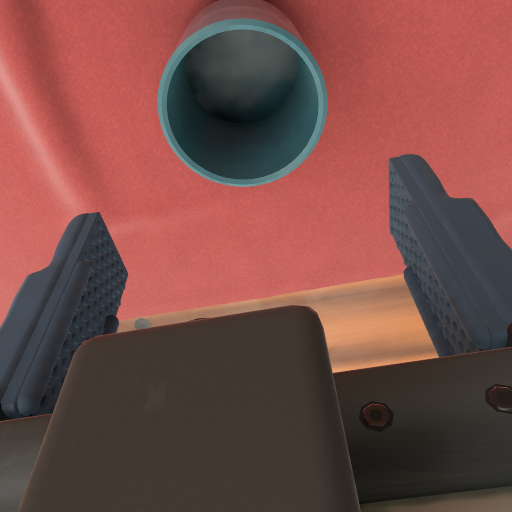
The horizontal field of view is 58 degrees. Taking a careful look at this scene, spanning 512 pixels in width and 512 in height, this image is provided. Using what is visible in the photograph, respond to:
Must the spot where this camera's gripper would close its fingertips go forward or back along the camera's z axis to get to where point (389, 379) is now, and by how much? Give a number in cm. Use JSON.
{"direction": "back", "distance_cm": 8.7}

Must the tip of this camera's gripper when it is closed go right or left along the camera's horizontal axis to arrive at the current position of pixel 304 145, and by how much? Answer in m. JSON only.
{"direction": "right", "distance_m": 0.026}

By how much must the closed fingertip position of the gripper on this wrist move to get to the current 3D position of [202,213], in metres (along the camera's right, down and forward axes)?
(-0.035, -0.018, 0.169)

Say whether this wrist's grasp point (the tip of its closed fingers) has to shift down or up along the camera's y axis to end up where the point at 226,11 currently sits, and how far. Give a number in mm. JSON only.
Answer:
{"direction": "up", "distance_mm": 95}

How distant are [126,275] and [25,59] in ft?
0.530

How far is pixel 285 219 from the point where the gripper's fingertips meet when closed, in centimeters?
17.7

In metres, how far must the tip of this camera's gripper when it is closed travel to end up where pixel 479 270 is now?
0.079

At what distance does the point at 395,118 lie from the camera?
0.951 ft

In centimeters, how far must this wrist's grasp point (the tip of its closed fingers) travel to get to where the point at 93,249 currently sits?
5.1

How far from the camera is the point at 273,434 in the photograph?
43 millimetres

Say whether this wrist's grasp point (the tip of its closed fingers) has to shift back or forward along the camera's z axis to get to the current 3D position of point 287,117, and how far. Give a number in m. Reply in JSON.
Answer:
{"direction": "forward", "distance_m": 0.102}

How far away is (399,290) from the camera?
1.245 ft

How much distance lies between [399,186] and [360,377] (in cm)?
8.0

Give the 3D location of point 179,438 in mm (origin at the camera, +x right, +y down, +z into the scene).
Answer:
(-7, 18, 45)

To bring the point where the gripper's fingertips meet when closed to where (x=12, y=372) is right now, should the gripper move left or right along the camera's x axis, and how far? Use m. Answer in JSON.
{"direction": "left", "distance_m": 0.050}

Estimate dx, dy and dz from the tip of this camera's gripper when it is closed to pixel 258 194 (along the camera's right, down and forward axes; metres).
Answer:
(0.004, -0.030, 0.161)

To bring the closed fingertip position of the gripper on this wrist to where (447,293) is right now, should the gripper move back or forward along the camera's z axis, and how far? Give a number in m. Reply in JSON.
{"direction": "back", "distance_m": 0.059}

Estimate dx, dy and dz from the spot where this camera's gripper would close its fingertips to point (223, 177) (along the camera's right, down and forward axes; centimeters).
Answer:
(-1.3, -2.6, 7.0)

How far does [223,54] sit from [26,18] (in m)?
0.104

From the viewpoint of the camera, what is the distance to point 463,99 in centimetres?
28.4
